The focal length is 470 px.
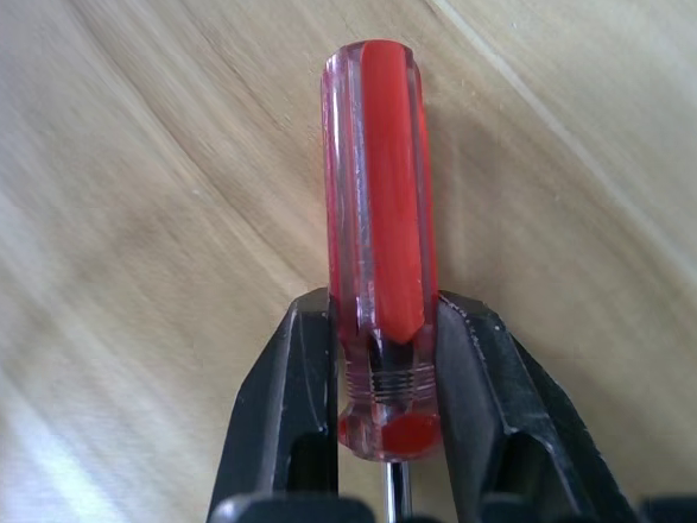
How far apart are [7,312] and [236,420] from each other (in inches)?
3.26

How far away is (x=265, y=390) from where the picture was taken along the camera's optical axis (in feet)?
0.229

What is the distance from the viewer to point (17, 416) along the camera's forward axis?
109 mm

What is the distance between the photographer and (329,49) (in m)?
0.125

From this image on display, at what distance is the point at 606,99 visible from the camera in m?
0.122

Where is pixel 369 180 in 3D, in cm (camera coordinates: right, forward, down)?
(0.4, 9.5, -1.6)

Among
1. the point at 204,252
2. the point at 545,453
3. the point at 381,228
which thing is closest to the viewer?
the point at 545,453

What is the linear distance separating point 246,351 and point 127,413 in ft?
0.103

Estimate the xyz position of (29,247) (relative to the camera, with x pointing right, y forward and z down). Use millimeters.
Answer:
(-80, 116, -3)

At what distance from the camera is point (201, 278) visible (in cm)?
11.4

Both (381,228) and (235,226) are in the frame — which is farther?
(235,226)

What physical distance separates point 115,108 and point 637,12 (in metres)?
0.141

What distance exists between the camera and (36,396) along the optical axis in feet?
0.360

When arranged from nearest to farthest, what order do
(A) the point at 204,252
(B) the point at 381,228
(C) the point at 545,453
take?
(C) the point at 545,453 → (B) the point at 381,228 → (A) the point at 204,252

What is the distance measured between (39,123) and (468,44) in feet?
0.378

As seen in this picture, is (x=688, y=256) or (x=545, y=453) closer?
(x=545, y=453)

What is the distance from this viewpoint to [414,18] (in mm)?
127

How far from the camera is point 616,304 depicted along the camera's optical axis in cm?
11.2

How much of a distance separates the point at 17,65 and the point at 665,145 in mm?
172

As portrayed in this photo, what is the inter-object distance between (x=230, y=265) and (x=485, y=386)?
7.0cm

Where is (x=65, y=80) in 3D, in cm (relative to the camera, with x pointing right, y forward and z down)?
(-7.5, 12.4, -4.8)

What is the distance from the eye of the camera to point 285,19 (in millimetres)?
126
